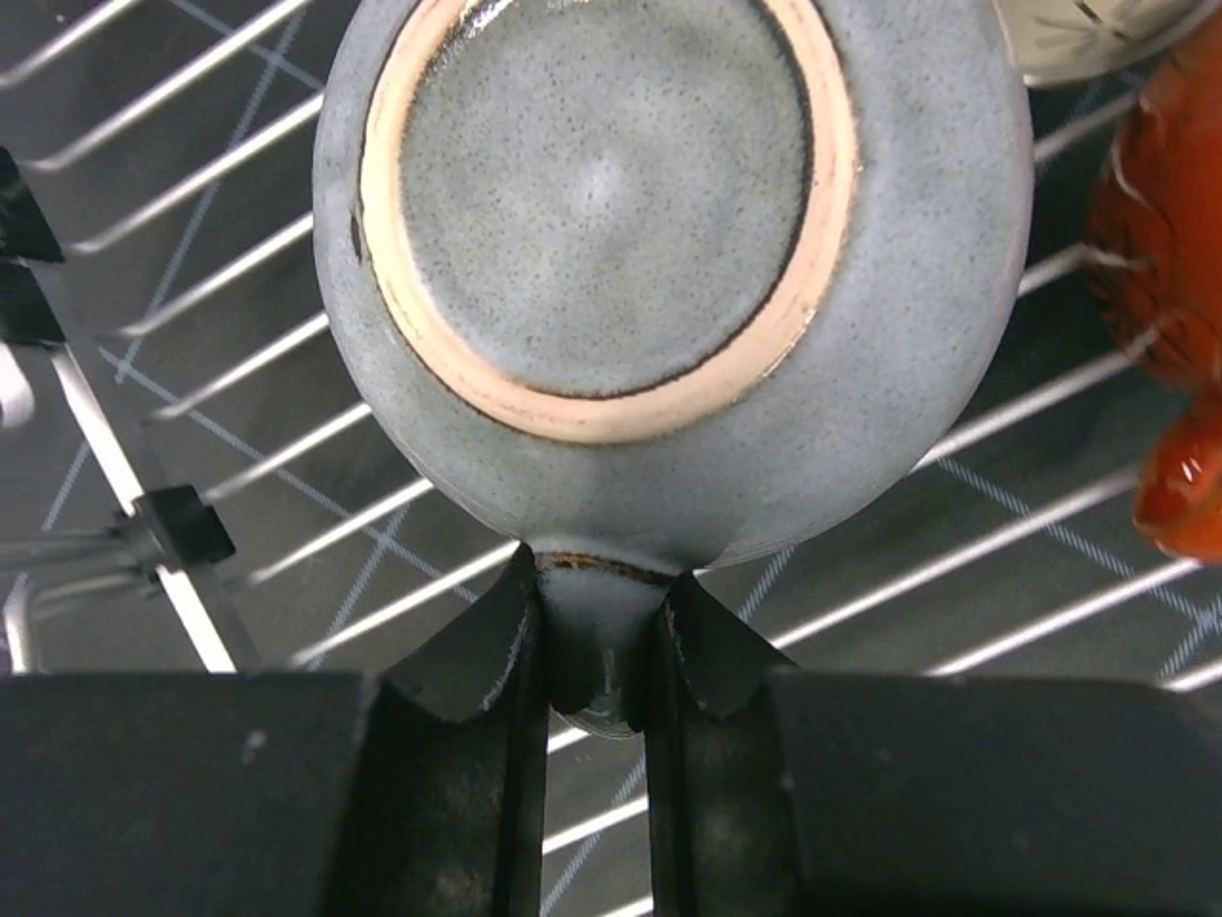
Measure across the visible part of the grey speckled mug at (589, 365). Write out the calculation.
Actual span ≈ 8.0 cm
Endpoints: (348, 365), (986, 365)
Span in pixels = 986 - 348 = 638 px
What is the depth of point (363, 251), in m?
0.090
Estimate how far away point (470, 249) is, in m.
0.082
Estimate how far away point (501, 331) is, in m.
0.083
